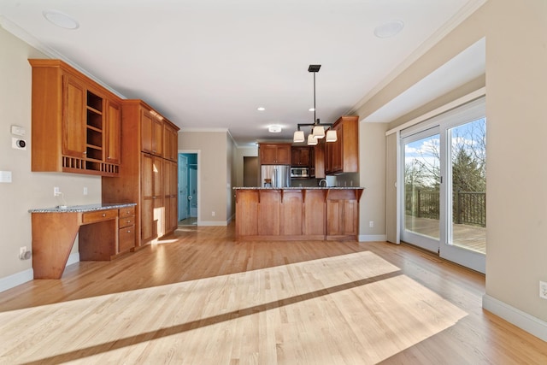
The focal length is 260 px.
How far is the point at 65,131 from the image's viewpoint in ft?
9.87

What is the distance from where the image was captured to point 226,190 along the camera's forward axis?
721cm

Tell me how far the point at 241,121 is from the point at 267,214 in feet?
8.45

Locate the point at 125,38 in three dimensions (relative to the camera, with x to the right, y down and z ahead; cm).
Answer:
(-159, -154, 280)

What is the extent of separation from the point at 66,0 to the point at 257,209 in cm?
388

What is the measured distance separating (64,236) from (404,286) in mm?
3717

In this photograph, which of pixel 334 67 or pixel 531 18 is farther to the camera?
pixel 334 67

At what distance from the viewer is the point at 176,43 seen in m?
2.89

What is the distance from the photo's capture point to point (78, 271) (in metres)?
3.23

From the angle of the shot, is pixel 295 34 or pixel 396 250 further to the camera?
pixel 396 250

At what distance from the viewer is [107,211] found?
347 centimetres

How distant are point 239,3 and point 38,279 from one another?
3571 millimetres

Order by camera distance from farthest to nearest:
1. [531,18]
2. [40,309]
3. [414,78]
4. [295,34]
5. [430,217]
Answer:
1. [430,217]
2. [414,78]
3. [295,34]
4. [40,309]
5. [531,18]

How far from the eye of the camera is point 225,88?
4219 millimetres

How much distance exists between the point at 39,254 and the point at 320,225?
420 centimetres

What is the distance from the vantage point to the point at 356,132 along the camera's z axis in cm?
521

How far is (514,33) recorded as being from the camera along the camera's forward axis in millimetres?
1900

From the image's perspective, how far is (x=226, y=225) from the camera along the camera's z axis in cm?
719

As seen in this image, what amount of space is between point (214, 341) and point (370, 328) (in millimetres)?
1096

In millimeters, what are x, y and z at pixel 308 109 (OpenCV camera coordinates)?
(742, -1520, 5465)

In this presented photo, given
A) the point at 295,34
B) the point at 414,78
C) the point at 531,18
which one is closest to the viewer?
the point at 531,18

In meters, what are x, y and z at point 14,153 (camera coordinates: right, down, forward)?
(-2.68, -0.30, 2.71)
